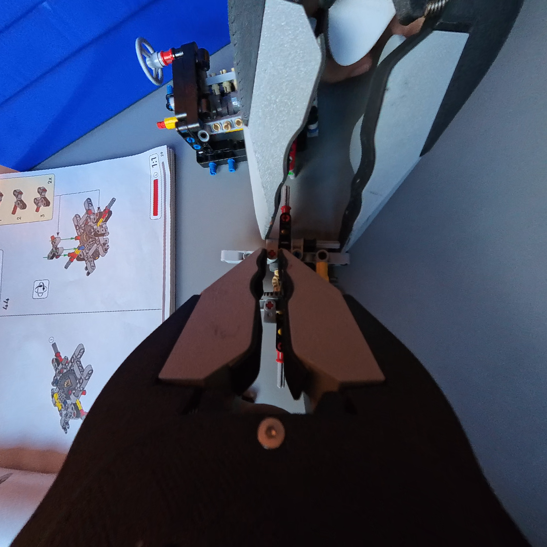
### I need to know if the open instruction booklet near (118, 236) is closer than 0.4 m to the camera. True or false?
True.

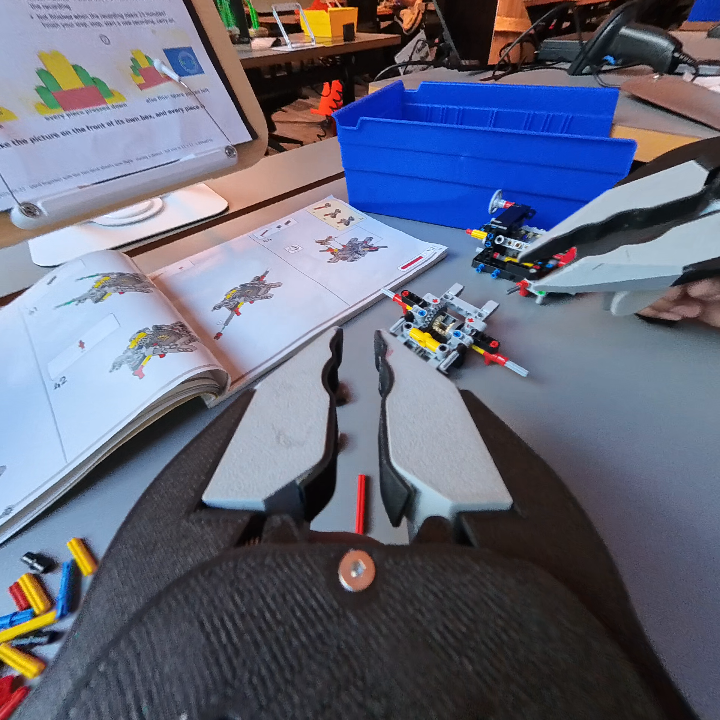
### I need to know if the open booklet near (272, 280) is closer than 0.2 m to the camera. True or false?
False.

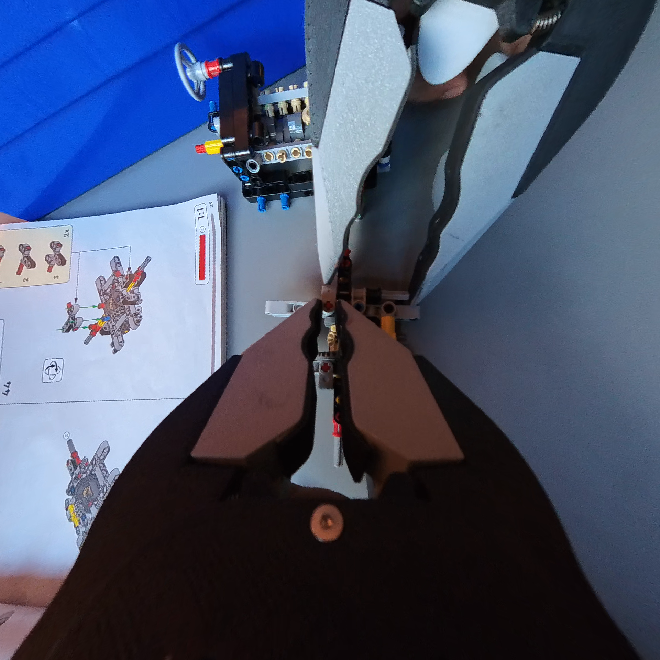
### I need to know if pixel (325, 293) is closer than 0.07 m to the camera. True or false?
False.

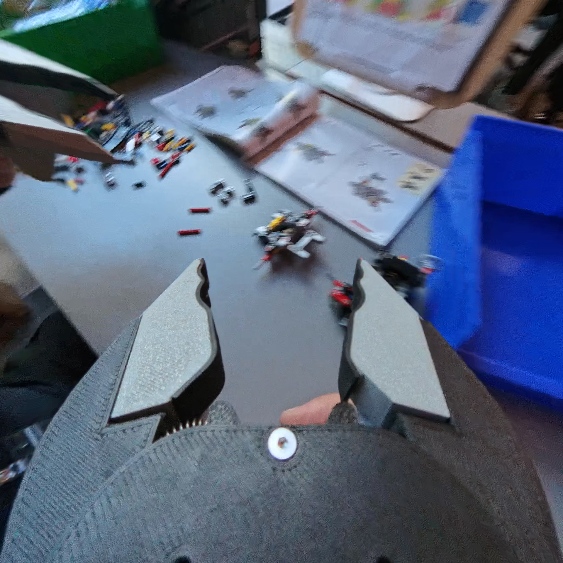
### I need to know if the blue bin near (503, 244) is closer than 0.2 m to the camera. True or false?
False.

